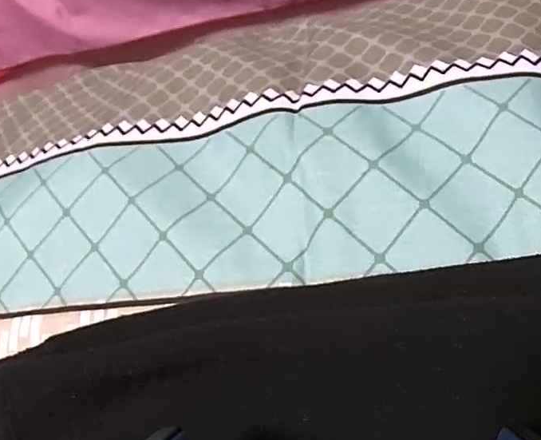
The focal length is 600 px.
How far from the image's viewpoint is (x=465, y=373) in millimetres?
176

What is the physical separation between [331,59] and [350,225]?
0.096 m

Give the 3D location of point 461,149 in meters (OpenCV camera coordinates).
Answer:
(0.076, -0.029, 0.229)

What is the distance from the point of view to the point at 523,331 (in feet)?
0.578

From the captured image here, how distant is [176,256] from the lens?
249 millimetres

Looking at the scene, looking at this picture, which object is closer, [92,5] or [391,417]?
[391,417]

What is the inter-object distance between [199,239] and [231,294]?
3.5 cm

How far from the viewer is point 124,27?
0.758 meters

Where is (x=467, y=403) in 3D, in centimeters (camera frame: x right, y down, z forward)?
(6.1, 5.7, 17.1)

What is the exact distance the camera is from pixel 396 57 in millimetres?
266

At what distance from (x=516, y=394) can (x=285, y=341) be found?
0.261 ft

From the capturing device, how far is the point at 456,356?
0.180 meters

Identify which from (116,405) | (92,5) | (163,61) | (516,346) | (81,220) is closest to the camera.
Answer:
(516,346)

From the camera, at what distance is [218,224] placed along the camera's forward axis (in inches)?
9.92

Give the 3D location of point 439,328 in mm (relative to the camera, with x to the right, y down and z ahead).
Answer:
(55, 35, 186)

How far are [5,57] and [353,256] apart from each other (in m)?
0.779

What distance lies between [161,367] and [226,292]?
41 mm

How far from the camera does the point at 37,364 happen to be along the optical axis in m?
0.228

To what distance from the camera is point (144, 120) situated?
0.301 m

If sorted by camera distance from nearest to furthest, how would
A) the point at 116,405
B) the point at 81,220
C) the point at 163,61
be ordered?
the point at 116,405, the point at 81,220, the point at 163,61

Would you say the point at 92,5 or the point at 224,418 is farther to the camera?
the point at 92,5

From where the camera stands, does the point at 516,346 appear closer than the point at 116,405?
Yes

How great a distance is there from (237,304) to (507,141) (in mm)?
123
